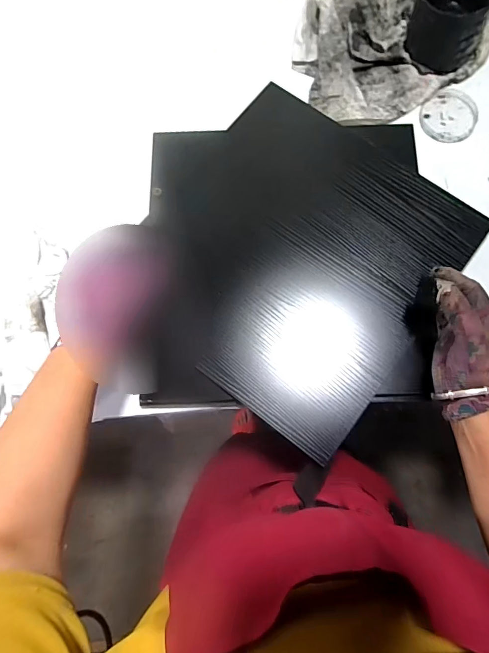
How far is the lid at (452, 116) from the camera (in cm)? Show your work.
Edge pixels: (418, 115), (478, 115)
Physical size ≈ 8.9 cm
Apparent size = 478 - 418 = 60 px
Focal length ≈ 370 px
Distance = focal length × physical size / apparent size = 370 × 8.9 / 60 = 54.9 cm
